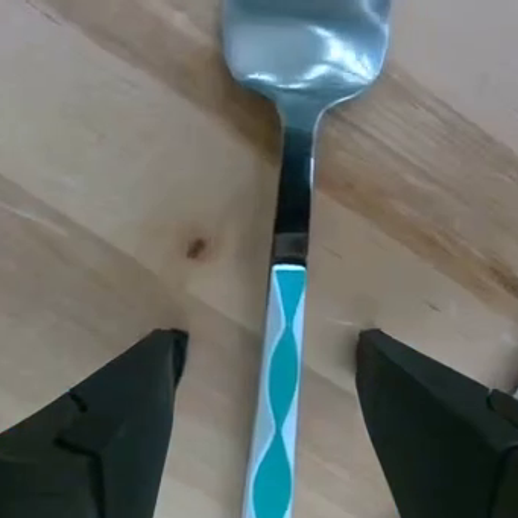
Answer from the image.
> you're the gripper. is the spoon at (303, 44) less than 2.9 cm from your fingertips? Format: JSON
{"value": false}
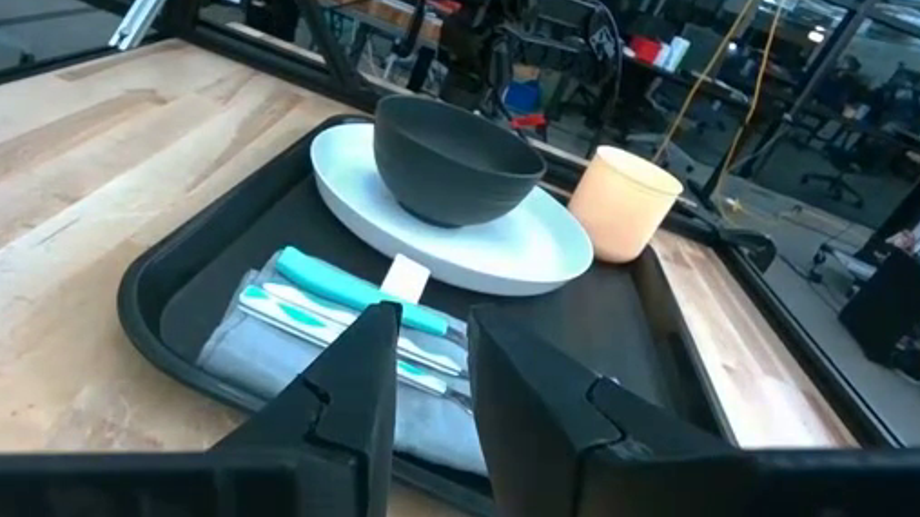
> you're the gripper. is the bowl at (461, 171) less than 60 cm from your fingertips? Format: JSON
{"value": true}
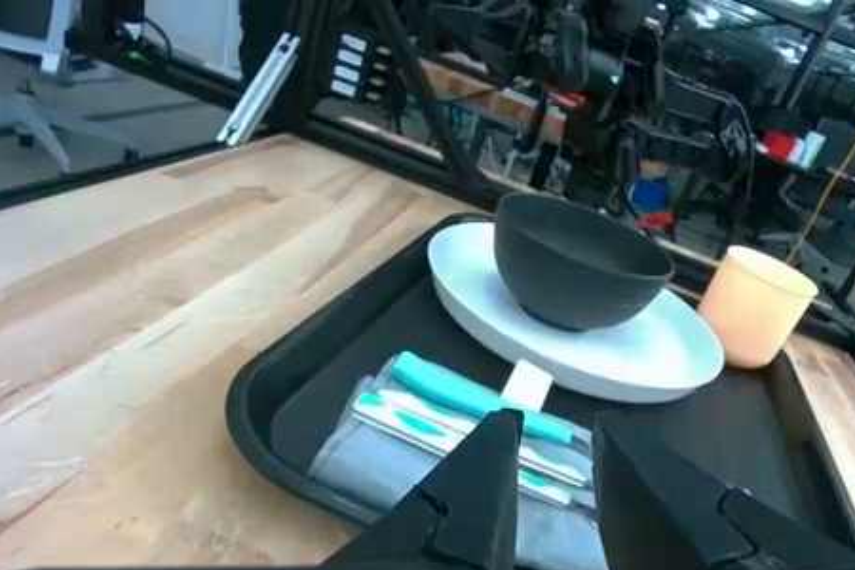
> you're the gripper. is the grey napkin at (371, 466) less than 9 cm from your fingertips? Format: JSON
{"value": false}
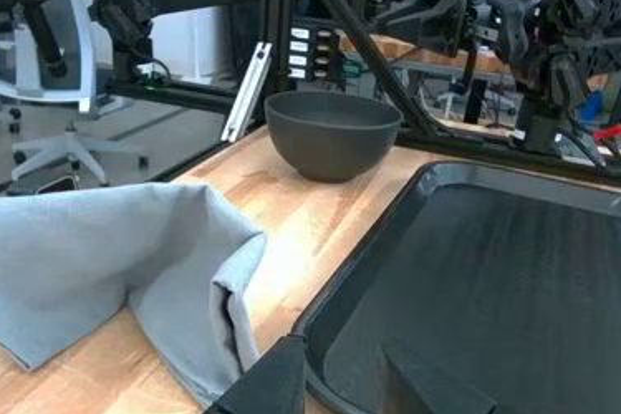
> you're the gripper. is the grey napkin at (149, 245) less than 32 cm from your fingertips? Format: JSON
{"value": true}
